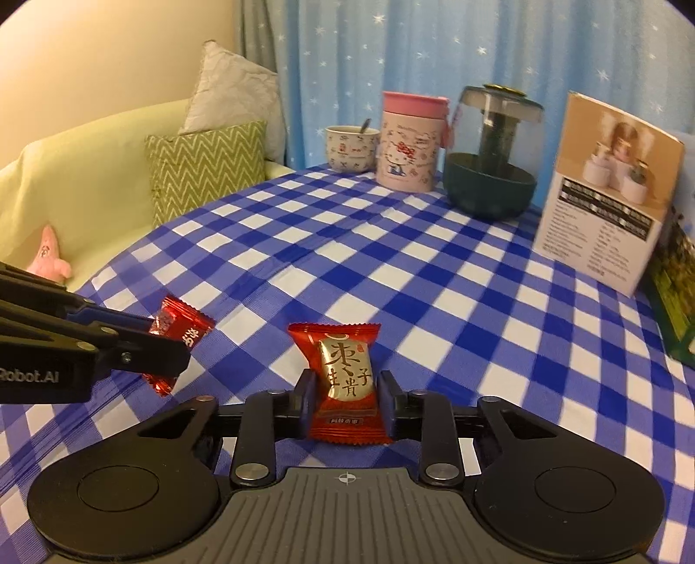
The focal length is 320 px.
Question: Which is further into the scene, the spot at pixel [534, 82] or the dark-red candy at [183, 330]?
Answer: The spot at pixel [534, 82]

Question: So how far away from us is the spot at pixel [98, 227] in this picture? Answer in mm.
Answer: Around 871 mm

Question: For this image, determine the depth of the spot at pixel [143, 191]. Answer in mm.
Answer: Around 934 mm

Question: I need the actual distance from the spot at pixel [98, 227] to the dark-red candy at [183, 330], not the on-screen one. Answer in mm.
Answer: Around 1096 mm

Question: Checking: how far is the spot at pixel [394, 204] from my camera right now? Answer in mm.
Answer: Around 376 mm

